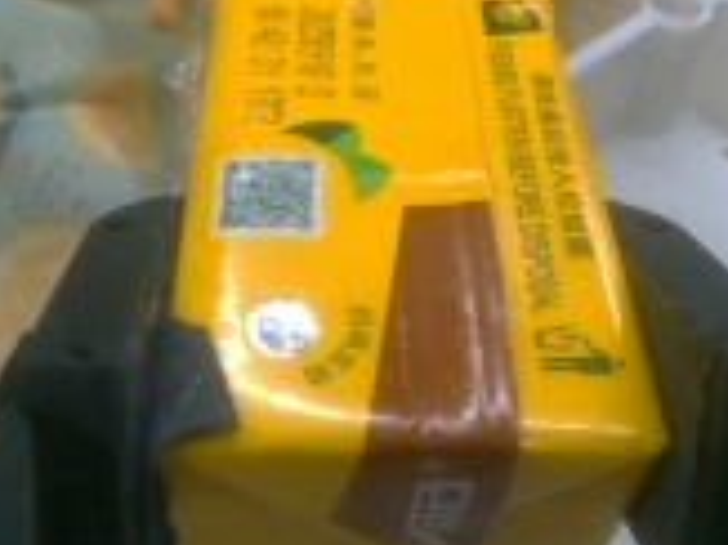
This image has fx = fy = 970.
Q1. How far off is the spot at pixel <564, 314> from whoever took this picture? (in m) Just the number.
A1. 0.080

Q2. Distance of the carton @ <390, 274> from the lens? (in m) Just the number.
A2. 0.080

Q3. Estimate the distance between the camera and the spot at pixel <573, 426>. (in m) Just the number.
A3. 0.074

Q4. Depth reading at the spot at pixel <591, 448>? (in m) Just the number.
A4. 0.074

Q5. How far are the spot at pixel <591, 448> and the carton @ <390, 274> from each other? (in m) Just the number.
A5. 0.020

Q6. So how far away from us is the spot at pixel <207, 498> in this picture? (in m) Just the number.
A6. 0.076

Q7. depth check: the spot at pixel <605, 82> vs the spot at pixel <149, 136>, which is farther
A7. spot at pixel <605, 82>

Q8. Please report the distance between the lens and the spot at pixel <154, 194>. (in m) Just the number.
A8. 0.187

